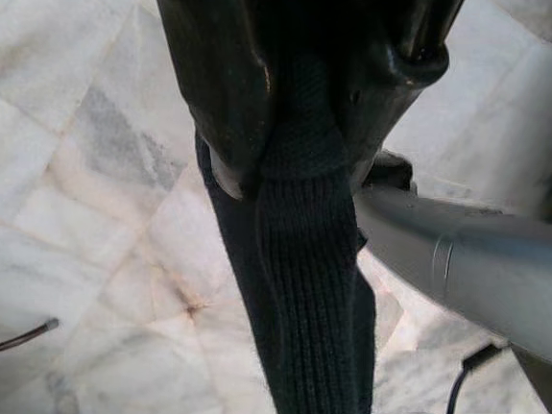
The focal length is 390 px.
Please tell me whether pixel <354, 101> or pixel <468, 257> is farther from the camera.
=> Pixel <468, 257>
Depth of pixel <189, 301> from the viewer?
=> Approximately 0.890 metres
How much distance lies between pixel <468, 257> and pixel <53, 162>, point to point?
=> Approximately 0.764 metres
